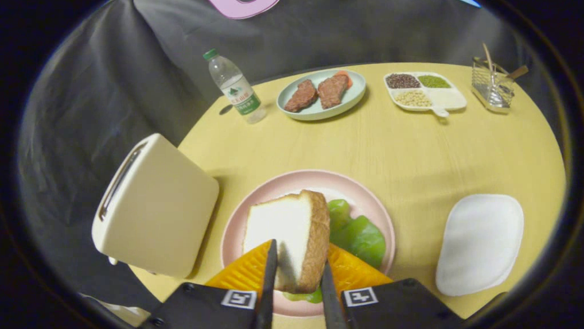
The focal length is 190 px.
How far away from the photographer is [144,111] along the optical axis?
582 millimetres

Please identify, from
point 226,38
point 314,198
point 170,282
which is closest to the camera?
point 314,198

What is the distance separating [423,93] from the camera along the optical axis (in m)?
0.271

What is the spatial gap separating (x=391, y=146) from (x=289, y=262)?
0.764 feet

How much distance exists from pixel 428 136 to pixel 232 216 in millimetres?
319

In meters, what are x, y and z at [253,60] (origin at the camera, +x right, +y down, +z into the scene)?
(-0.147, -0.447, 0.590)

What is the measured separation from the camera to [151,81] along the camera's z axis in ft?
1.845

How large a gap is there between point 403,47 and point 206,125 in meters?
0.709

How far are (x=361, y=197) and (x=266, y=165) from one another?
179 millimetres

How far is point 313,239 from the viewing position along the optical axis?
10.7 cm

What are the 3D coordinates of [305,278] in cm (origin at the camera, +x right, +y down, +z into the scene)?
(0.8, 7.9, 9.3)

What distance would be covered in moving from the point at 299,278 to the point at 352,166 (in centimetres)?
19.7

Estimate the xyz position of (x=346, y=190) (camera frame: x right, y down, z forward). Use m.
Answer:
(0.066, 0.036, 0.221)

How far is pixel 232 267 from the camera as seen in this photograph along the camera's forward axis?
96mm

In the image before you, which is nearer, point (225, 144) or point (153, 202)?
point (153, 202)

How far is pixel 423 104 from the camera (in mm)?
258

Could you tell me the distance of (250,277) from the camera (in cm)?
8.7

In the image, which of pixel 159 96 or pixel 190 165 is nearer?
pixel 190 165

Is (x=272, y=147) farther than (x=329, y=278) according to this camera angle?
Yes

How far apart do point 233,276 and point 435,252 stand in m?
0.202

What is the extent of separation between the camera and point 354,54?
0.480 meters

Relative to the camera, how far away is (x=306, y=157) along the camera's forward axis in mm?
305

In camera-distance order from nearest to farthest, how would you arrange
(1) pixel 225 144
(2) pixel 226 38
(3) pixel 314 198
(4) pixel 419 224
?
1. (3) pixel 314 198
2. (4) pixel 419 224
3. (1) pixel 225 144
4. (2) pixel 226 38
